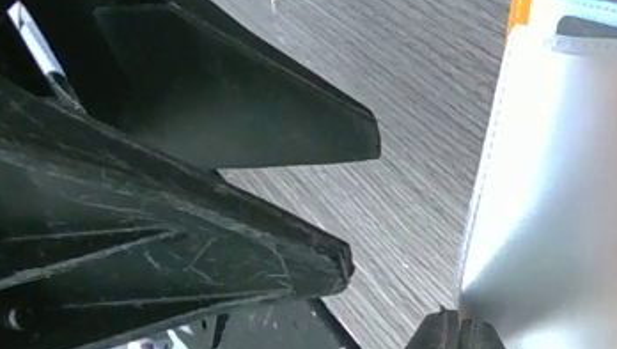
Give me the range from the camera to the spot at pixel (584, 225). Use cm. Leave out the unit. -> 12.7
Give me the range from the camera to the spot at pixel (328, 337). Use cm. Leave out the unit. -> 31.0
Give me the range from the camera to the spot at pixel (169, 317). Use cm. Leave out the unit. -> 17.6
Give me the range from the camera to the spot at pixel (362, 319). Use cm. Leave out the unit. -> 28.7
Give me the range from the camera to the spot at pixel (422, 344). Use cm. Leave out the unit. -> 12.2
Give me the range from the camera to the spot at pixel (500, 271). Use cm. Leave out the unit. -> 13.4
